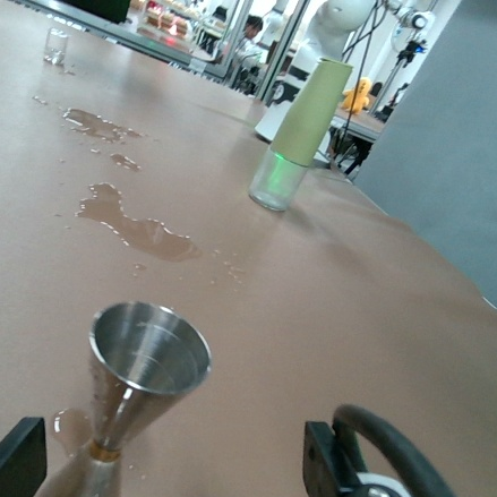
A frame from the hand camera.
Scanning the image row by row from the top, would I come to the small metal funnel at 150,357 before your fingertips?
Yes.
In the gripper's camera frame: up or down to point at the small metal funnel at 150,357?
For the jaws to point directly at the small metal funnel at 150,357, the camera frame direction is up.
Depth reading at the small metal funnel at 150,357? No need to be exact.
Relative to the camera, the small metal funnel at 150,357 sits at a depth of 0.18 meters.
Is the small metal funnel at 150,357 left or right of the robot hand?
Relative to the end effector, the small metal funnel at 150,357 falls on the left.
